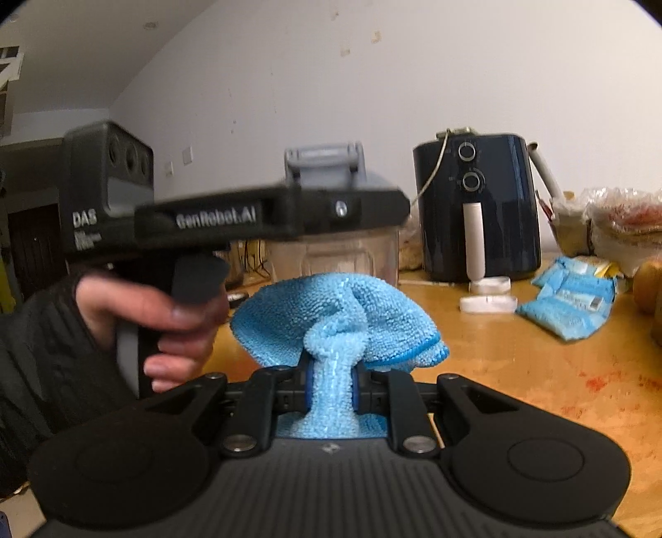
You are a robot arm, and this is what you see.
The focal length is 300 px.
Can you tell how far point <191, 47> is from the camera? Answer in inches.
54.3
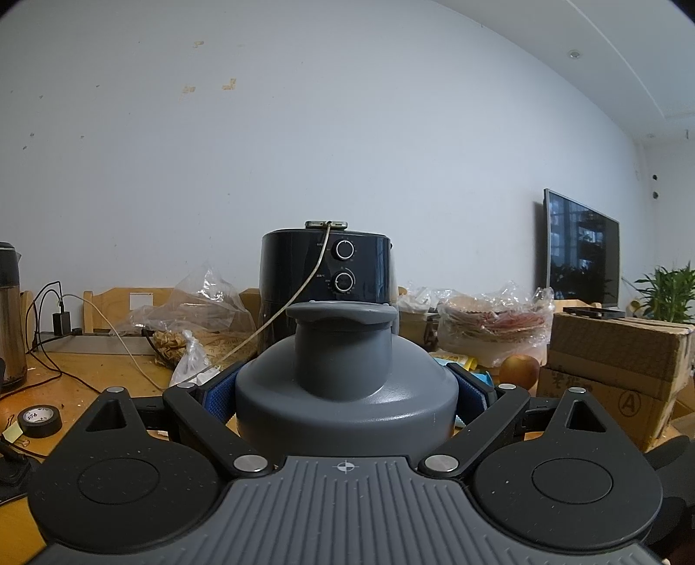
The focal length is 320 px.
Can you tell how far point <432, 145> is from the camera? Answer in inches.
45.2
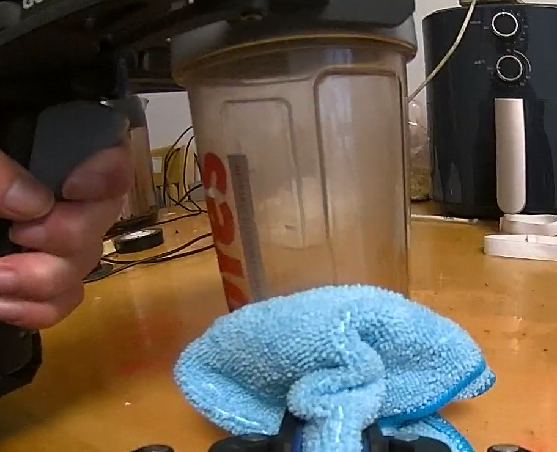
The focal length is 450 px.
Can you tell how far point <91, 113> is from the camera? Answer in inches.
6.4
